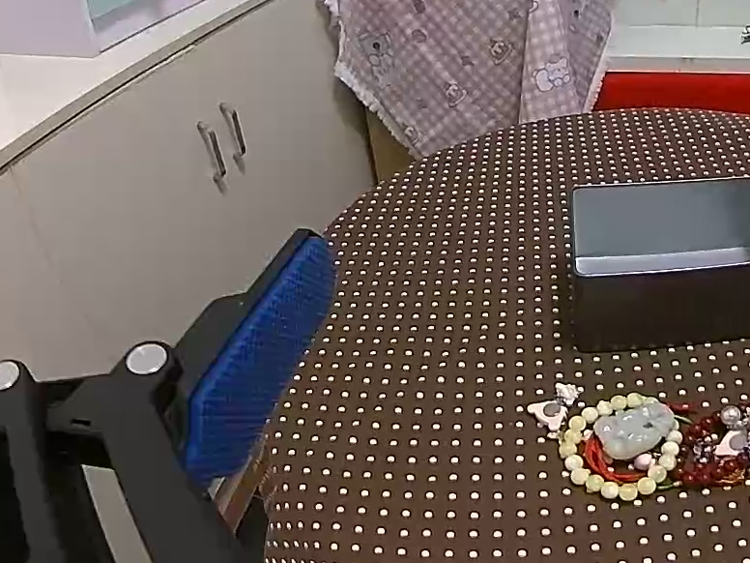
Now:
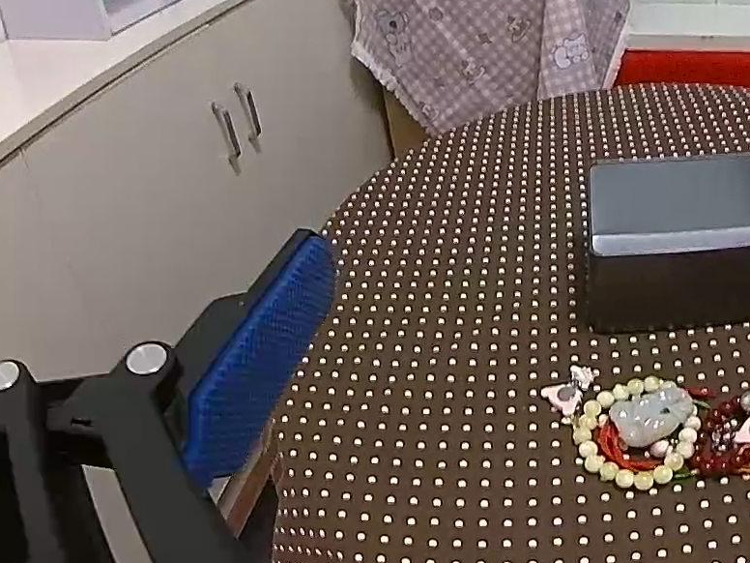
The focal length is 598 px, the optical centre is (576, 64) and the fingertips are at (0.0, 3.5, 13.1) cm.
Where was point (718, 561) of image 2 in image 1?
out of view
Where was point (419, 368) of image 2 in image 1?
[408, 385]
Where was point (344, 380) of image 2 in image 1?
[335, 397]
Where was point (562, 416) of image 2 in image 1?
[547, 431]
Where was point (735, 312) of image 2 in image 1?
[714, 331]
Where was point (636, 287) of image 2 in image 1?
[619, 307]
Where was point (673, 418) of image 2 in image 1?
[655, 432]
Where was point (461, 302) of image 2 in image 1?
[448, 322]
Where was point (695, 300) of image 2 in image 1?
[676, 319]
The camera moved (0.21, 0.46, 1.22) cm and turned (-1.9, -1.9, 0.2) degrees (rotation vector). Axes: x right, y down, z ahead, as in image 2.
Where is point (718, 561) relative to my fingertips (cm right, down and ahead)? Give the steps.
In image 1: out of view, so can't triangulate
Estimated depth ≈ 19.0 cm
Right of the camera ≈ 6.3 cm
Down from the camera ≈ 22.0 cm
Offset = (right, down, depth) - fingertips = (6.3, 22.0, 19.0) - (0.0, 3.5, 13.1) = (6.3, 18.5, 5.9) cm
Between the fingers? no
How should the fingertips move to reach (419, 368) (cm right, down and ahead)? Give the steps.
In image 1: (408, 385)
Lens distortion: too large to triangulate
Estimated depth ≈ 30.4 cm
Right of the camera ≈ -9.0 cm
Down from the camera ≈ 17.5 cm
Offset = (right, down, depth) - fingertips = (-9.0, 17.5, 30.4) - (0.0, 3.5, 13.1) = (-9.0, 14.0, 17.3) cm
Between the fingers? no
